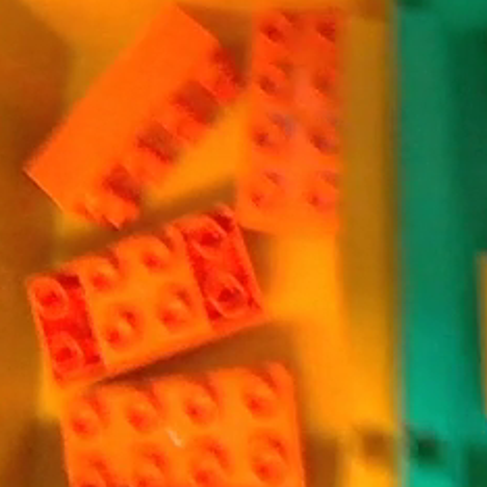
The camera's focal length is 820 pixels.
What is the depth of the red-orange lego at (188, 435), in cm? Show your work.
Real size: about 6.4 cm
Edge pixels: (63, 441), (298, 431)
Size in pixels = sqrt((298 - 63)^2 + (441 - 431)^2) = 235 px
Distance = focal length * real size / size in pixels = 820 * 6.4 / 235 = 22.3 cm
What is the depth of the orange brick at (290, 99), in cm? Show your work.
Real size: about 6.2 cm
Edge pixels: (287, 230), (292, 13)
Size in pixels = sqrt((292 - 287)^2 + (230 - 13)^2) = 217 px
Distance = focal length * real size / size in pixels = 820 * 6.2 / 217 = 23.4 cm
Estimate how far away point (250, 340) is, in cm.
23.4
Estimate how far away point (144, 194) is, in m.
0.250
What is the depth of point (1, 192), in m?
0.222
